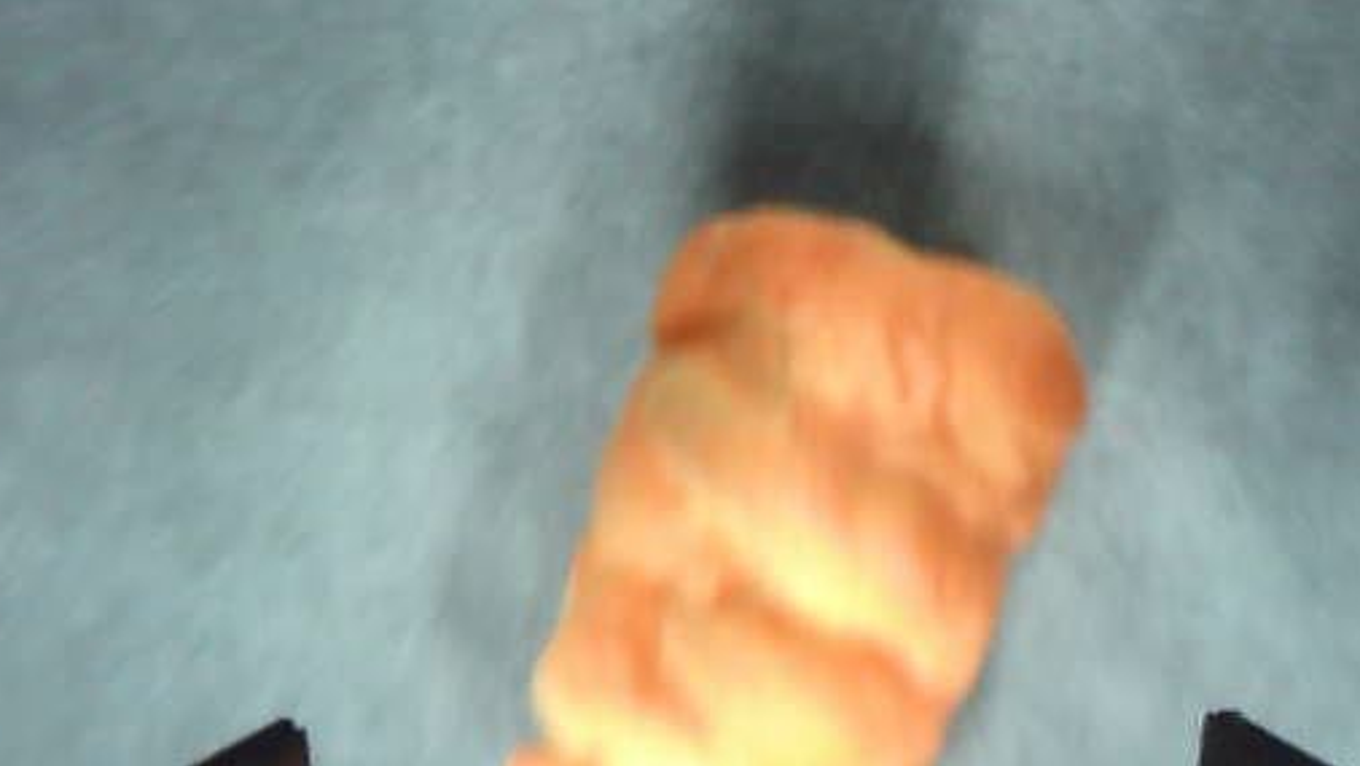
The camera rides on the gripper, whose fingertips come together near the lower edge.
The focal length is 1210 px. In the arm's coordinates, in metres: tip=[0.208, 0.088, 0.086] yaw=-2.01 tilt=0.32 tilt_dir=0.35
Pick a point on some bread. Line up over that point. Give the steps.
Bread: pixel (786, 710)
Going straight down, the gripper lands at: (799, 690)
Offset right in the picture ≈ -0.001 m
Offset up in the picture ≈ -0.003 m
Picture right, in the arm's axes = (cos(yaw), sin(yaw)) = (cos(-2.01), sin(-2.01)) = (-0.425, -0.905)
Picture up, in the arm's axes = (-sin(yaw), cos(yaw)) = (0.905, -0.425)
Move = offset right × picture right + offset up × picture up = -0.001 × (-0.425, -0.905) + (-0.003) × (0.905, -0.425) = (-0.002, 0.002) m
New position = tip + move = (0.208, 0.088) + (-0.002, 0.002) = (0.206, 0.090) m
Length of the move = √((-0.002)² + 0.002²) = 0.003 m
Lined up to begin with (within 0.02 m)? 0.003 < 0.02, so yes
